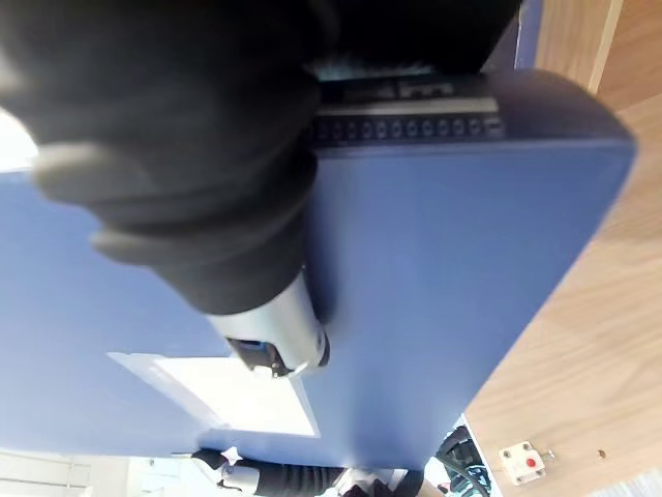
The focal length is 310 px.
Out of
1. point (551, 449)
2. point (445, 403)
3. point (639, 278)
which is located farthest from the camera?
point (639, 278)

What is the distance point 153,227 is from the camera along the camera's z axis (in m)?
0.058

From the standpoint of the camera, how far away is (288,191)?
2.47 inches

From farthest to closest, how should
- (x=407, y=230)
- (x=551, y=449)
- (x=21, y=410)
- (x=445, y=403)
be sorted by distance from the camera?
(x=551, y=449), (x=21, y=410), (x=445, y=403), (x=407, y=230)

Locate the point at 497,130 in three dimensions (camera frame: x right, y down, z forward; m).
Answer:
(0.038, -0.028, 0.068)

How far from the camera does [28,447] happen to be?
288 millimetres

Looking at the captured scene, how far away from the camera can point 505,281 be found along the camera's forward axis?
97mm

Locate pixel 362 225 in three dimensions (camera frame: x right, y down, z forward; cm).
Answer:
(1.2, -1.0, 8.8)

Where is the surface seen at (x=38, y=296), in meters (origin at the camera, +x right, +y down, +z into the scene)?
(-0.104, 0.014, 0.116)

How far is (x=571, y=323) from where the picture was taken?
39.3cm

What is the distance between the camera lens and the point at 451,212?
0.264ft

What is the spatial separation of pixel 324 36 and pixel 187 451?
0.305m

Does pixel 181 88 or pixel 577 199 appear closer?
pixel 181 88

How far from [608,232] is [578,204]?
48.5cm

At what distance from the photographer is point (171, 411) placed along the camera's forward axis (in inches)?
7.66

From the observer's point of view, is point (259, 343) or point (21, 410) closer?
point (259, 343)

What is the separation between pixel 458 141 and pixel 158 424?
245 mm

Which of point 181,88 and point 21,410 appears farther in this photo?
point 21,410

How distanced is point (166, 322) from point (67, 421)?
0.191 meters

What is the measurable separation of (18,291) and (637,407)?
53.3cm

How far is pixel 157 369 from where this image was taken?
5.74 inches

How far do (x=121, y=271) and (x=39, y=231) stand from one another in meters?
0.025

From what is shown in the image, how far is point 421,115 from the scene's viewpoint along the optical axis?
0.071 metres
